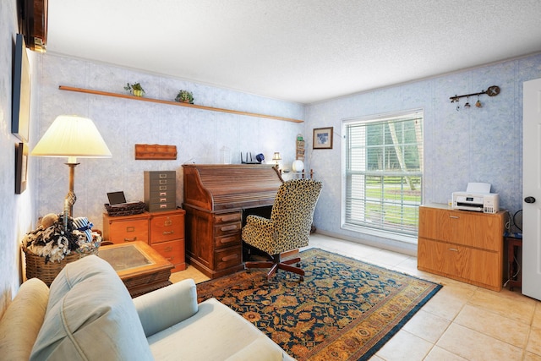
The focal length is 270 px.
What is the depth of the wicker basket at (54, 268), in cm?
130.3
